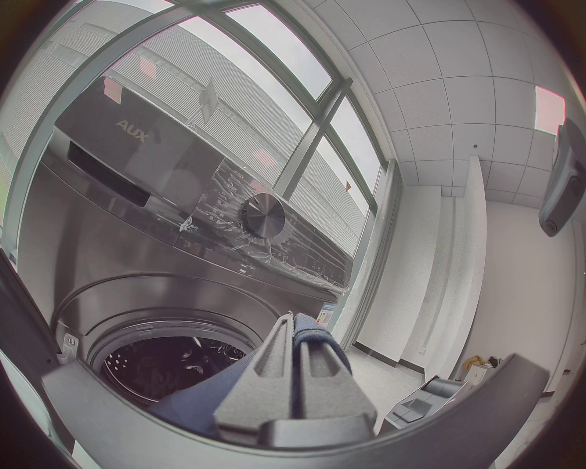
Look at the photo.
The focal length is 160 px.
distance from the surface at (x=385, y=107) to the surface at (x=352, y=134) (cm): 61.8
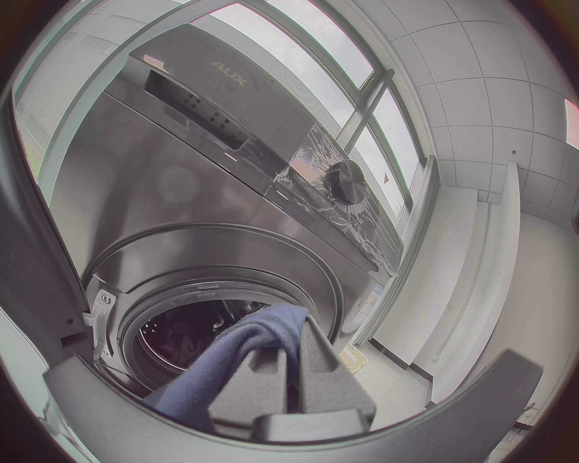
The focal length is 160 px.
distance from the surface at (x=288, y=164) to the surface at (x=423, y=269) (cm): 256.8
